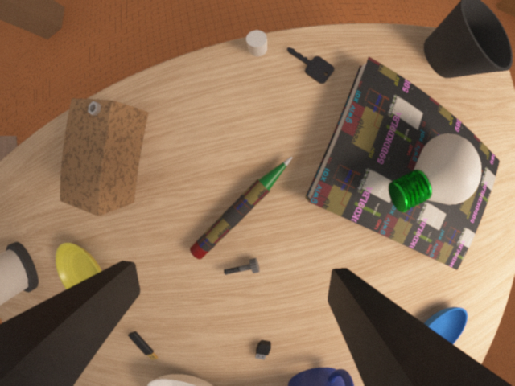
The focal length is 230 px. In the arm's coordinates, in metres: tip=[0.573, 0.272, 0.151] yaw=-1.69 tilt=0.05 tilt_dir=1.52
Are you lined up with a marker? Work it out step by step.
Marker: pixel (236, 211)
Spot straight below the gripper: (252, 211)
Error right in the image ~ -0.012 m
Error up in the image ~ 0.003 m
Image right, in the arm's axes = (cos(yaw), sin(yaw)) = (cos(-1.69), sin(-1.69)) = (-0.119, -0.993)
Image up, in the arm's axes = (-sin(yaw), cos(yaw)) = (0.993, -0.119)
Move = error right * image right + error up * image up = -0.012 * (-0.119, -0.993) + 0.003 * (0.993, -0.119) = (0.004, 0.012) m
Goal = tip + move = (0.573, 0.272) + (0.004, 0.012) = (0.577, 0.284) m
Distance to move = sqrt(0.004**2 + 0.012**2) = 0.013 m
Lined up (within 0.02 m)? 0.013 < 0.02, so yes
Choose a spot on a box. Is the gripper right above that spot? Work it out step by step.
Box: pixel (101, 155)
Spot straight below the gripper: (252, 211)
Error right in the image ~ -0.114 m
Error up in the image ~ 0.053 m
Image right, in the arm's axes = (cos(yaw), sin(yaw)) = (cos(-1.69), sin(-1.69)) = (-0.119, -0.993)
Image up, in the arm's axes = (-sin(yaw), cos(yaw)) = (0.993, -0.119)
Move = error right * image right + error up * image up = -0.114 * (-0.119, -0.993) + 0.053 * (0.993, -0.119) = (0.066, 0.107) m
Goal = tip + move = (0.573, 0.272) + (0.066, 0.107) = (0.639, 0.379) m
Distance to move = sqrt(0.066**2 + 0.107**2) = 0.126 m
Lined up (within 0.02 m)? 0.126 >= 0.02, so no
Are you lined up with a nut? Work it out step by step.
Nut: pixel (92, 108)
Spot straight below the gripper: (252, 211)
Error right in the image ~ -0.125 m
Error up in the image ~ 0.092 m
Image right, in the arm's axes = (cos(yaw), sin(yaw)) = (cos(-1.69), sin(-1.69)) = (-0.119, -0.993)
Image up, in the arm's axes = (-sin(yaw), cos(yaw)) = (0.993, -0.119)
Move = error right * image right + error up * image up = -0.125 * (-0.119, -0.993) + 0.092 * (0.993, -0.119) = (0.106, 0.113) m
Goal = tip + move = (0.573, 0.272) + (0.106, 0.113) = (0.679, 0.385) m
Distance to move = sqrt(0.106**2 + 0.113**2) = 0.155 m
Lined up (within 0.02 m)? 0.155 >= 0.02, so no
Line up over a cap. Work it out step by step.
Cap: pixel (257, 43)
Spot straight below the gripper: (252, 211)
Error right in the image ~ 0.003 m
Error up in the image ~ 0.148 m
Image right, in the arm's axes = (cos(yaw), sin(yaw)) = (cos(-1.69), sin(-1.69)) = (-0.119, -0.993)
Image up, in the arm's axes = (-sin(yaw), cos(yaw)) = (0.993, -0.119)
Move = error right * image right + error up * image up = 0.003 * (-0.119, -0.993) + 0.148 * (0.993, -0.119) = (0.147, -0.021) m
Goal = tip + move = (0.573, 0.272) + (0.147, -0.021) = (0.720, 0.251) m
Distance to move = sqrt(0.147**2 + (-0.021)**2) = 0.148 m
Lined up already (within 0.02 m)? 0.148 >= 0.02, so no
